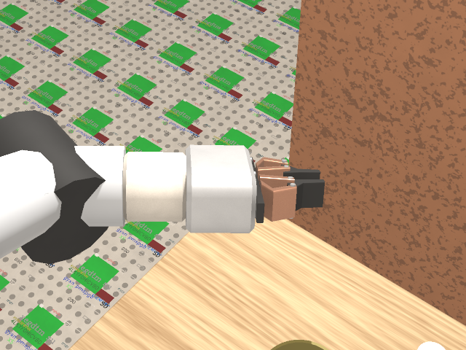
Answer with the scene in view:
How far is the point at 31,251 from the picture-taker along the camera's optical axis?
2.166ft

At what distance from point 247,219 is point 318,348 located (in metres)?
0.194

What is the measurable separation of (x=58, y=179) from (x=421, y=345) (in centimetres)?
38.9

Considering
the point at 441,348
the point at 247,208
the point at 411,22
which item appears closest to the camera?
the point at 247,208

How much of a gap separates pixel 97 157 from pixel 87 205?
0.041 meters

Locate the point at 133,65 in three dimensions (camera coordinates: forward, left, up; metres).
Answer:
(2.626, 0.322, 0.353)

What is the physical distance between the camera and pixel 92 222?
2.240 feet

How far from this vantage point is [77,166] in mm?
658

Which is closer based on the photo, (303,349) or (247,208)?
(247,208)

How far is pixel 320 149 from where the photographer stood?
1.124m

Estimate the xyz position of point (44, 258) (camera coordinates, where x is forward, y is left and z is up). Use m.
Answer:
(0.676, 0.157, -0.070)

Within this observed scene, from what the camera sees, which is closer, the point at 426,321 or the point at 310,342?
the point at 310,342

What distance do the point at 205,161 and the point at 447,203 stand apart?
44.9cm

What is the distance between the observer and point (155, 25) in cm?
276.1

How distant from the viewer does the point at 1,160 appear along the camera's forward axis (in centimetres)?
60.9

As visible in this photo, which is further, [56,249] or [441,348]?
[441,348]

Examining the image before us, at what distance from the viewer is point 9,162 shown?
0.607 metres

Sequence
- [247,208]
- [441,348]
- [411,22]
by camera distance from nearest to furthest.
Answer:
1. [247,208]
2. [441,348]
3. [411,22]

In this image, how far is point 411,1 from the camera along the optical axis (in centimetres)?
86.9

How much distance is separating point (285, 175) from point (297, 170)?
0.012 meters

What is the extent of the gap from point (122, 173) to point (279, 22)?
2.180 m

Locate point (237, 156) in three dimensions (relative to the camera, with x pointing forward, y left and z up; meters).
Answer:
(0.706, -0.003, 0.016)

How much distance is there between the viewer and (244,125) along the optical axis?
2449 mm
